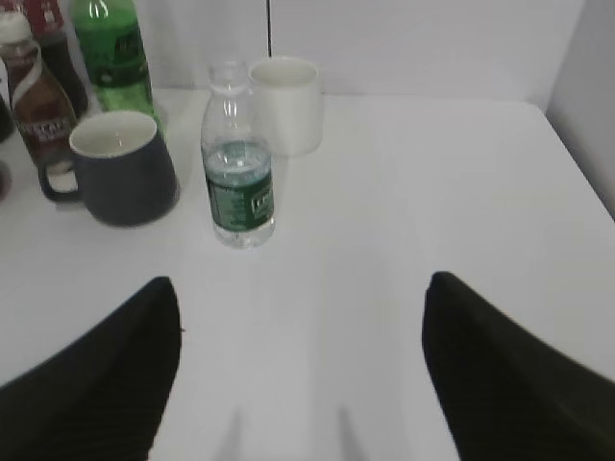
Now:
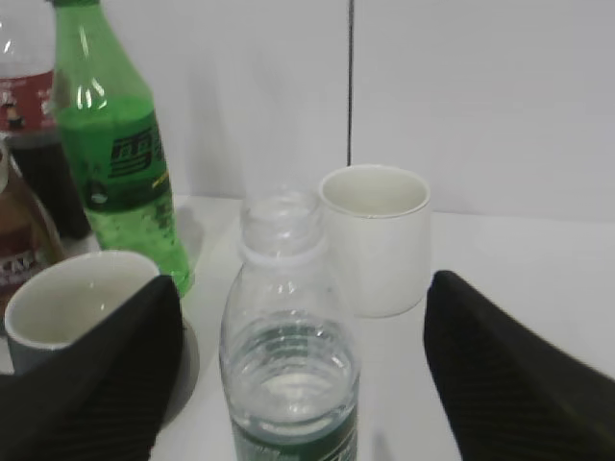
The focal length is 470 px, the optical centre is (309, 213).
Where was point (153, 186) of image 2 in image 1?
[140, 70]
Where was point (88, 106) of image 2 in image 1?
[96, 15]
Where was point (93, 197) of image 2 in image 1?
[103, 77]
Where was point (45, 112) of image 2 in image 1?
[47, 20]
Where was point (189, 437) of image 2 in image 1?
[181, 216]
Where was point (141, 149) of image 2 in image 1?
[132, 44]
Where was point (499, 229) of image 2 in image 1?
[374, 104]
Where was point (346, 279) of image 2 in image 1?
[269, 132]
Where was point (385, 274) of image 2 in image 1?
[293, 127]
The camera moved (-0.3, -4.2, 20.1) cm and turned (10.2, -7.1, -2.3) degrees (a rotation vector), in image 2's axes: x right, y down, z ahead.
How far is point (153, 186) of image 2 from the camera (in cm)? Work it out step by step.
In image 1: (140, 70)
Lens distortion: small
Without the rotation = (140, 70) rotated by (-10.2, 7.1, 2.3) degrees = (212, 156)
Disparity in x = 212 - 153 = 59 px
Pixels from centre = 212 - 309 = -97 px
Depth = (focal length × move right - pixels from centre × move ahead) / disparity = (470 × (-0.3) - (-97) × 20.1) / 59 = (-141 - (-1949.7)) / 59 = 1808.7 / 59 = 30.7 cm
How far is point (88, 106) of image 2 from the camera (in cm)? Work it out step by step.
In image 1: (96, 15)
Lens distortion: small
Without the rotation = (96, 15) rotated by (-10.2, 7.1, 2.3) degrees = (178, 108)
Disparity in x = 178 - 88 = 90 px
Pixels from centre = 178 - 309 = -131 px
Depth = (focal length × move right - pixels from centre × move ahead) / disparity = (470 × (-0.3) - (-131) × 20.1) / 90 = (-141 - (-2633.1)) / 90 = 2492.1 / 90 = 27.7 cm
